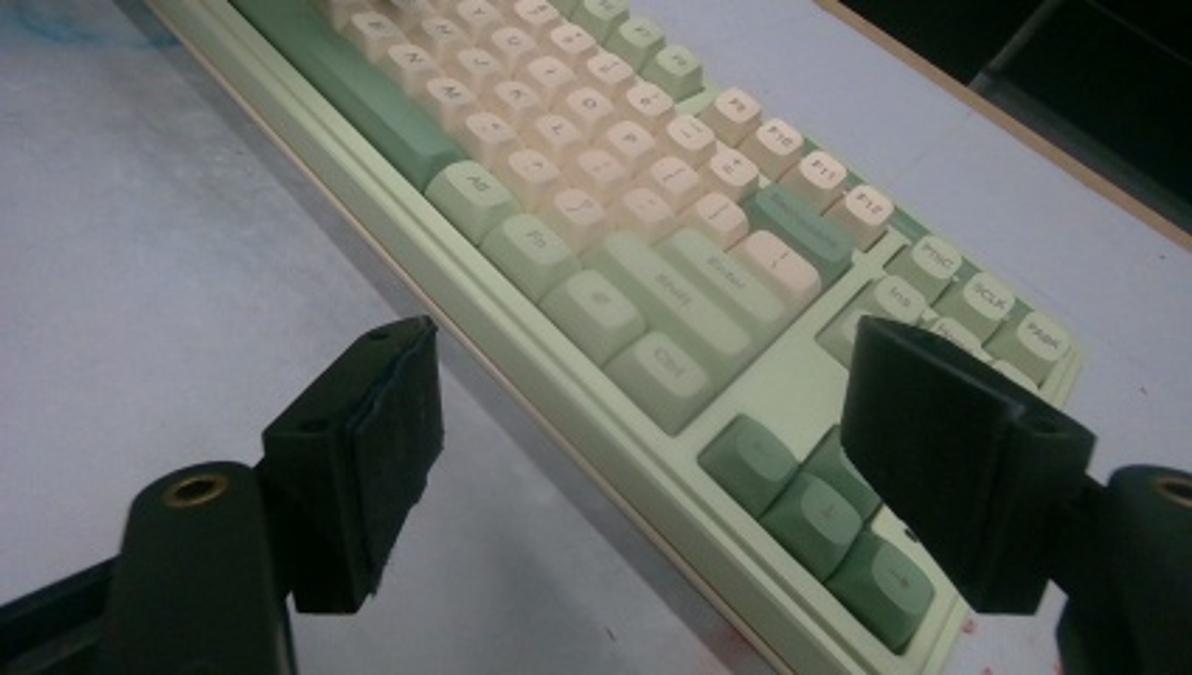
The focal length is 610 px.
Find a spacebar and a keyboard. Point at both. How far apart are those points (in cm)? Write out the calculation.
Spacebar: at (352, 85), depth ≈ 17.5 cm
Keyboard: at (650, 248), depth ≈ 17.5 cm
Difference across the image ≈ 9.7 cm
Depth difference = 17.5 - 17.5 = 0.0 cm
Total distance = sqrt(difference across the image^2 + depth difference^2) = sqrt(9.7^2 + 0.0^2) = 9.7 cm
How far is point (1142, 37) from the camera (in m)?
1.210
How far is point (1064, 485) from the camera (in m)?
0.068
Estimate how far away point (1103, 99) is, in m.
1.291
